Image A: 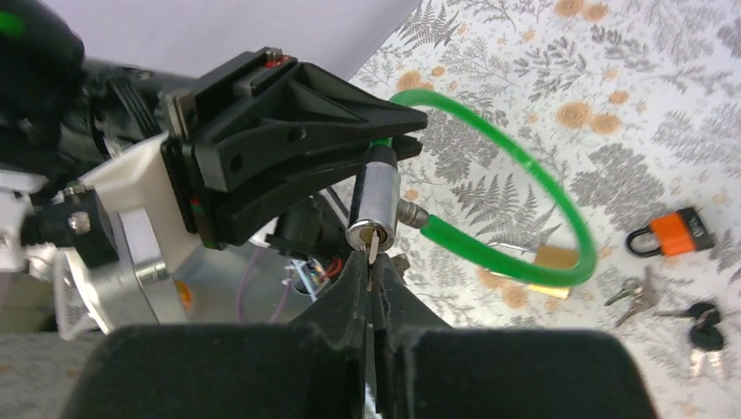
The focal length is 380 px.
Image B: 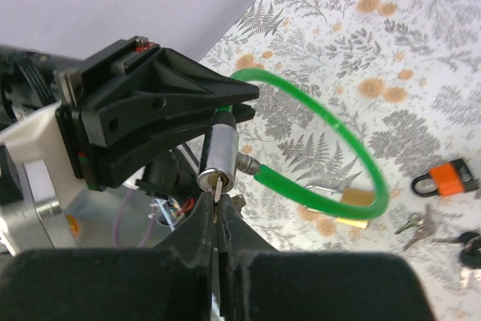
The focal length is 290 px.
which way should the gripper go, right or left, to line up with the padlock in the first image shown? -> right
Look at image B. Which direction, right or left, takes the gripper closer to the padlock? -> right
